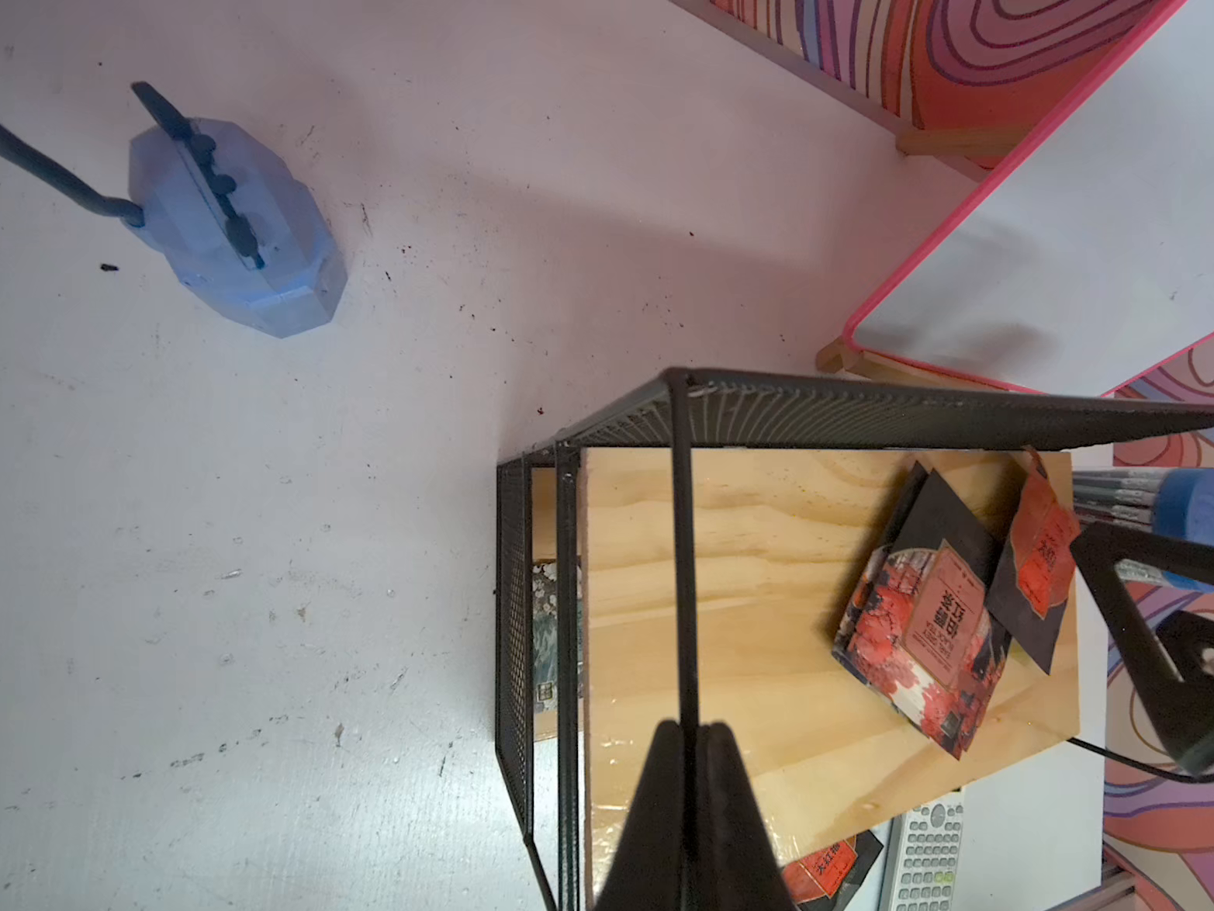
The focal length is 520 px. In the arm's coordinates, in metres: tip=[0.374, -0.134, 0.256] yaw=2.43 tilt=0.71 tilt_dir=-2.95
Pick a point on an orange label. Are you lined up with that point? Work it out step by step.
Orange label: pixel (951, 599)
Going straight down, the gripper lands at: (528, 605)
Offset right in the image ≈ 0.172 m
Offset up in the image ≈ 0.000 m
Image right, in the arm's axes = (cos(yaw), sin(yaw)) = (cos(2.43), sin(2.43)) = (-0.757, 0.653)
Image up, in the arm's axes = (-sin(yaw), cos(yaw)) = (-0.653, -0.757)
Move = offset right * image right + offset up * image up = 0.172 * (-0.757, 0.653) + 0.000 * (-0.653, -0.757) = (-0.130, 0.112) m
New position = tip + move = (0.374, -0.134) + (-0.130, 0.112) = (0.244, -0.022) m
Distance to move = sqrt((-0.130)^2 + 0.112^2) = 0.172 m
Lined up (within 0.02 m)? 0.172 >= 0.02, so no
